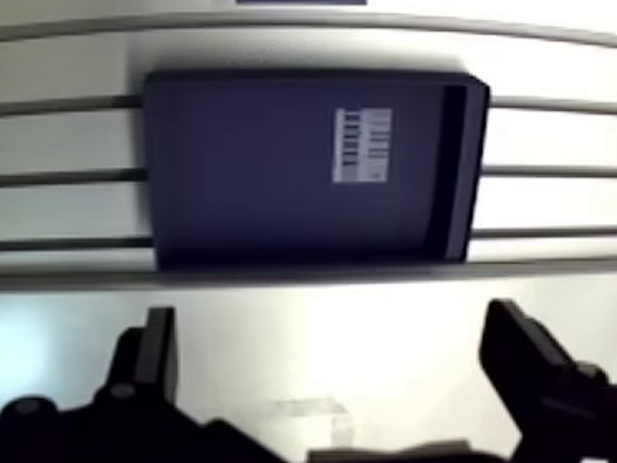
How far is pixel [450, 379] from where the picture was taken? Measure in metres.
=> about 0.508 meters
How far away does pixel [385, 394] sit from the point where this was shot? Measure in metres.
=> about 0.507 meters
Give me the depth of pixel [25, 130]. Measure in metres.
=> about 0.376 meters
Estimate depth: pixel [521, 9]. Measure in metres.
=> about 0.383 meters
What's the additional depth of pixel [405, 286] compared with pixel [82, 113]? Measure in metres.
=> about 0.081 meters
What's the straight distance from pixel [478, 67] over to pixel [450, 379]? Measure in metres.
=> about 0.252 meters
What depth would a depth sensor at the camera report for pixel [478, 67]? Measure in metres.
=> about 0.400 meters
